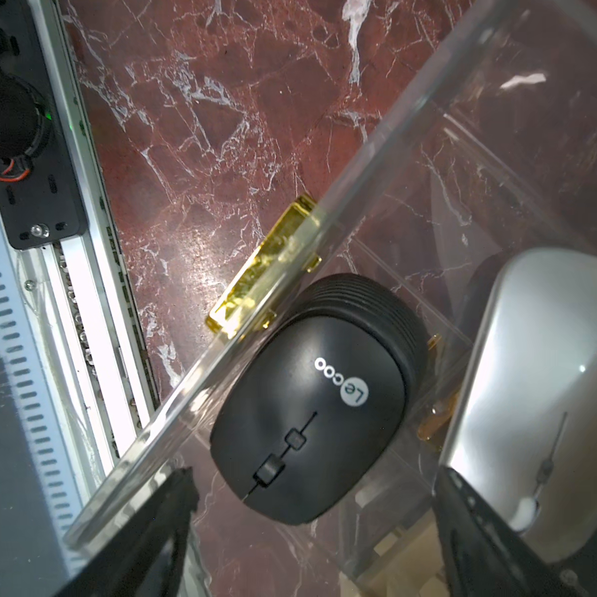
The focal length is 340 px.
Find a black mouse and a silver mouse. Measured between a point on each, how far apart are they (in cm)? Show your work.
Black mouse: pixel (308, 421), depth ≈ 11.7 cm
Silver mouse: pixel (547, 426), depth ≈ 11.2 cm
Offset across the image ≈ 8.0 cm
Depth offset = 11.7 - 11.2 = 0.5 cm
Distance = sqrt(offset across the image^2 + depth offset^2) = sqrt(8.0^2 + 0.5^2) = 8.0 cm
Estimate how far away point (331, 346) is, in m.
0.114
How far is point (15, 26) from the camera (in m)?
0.285
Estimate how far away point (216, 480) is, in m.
0.327
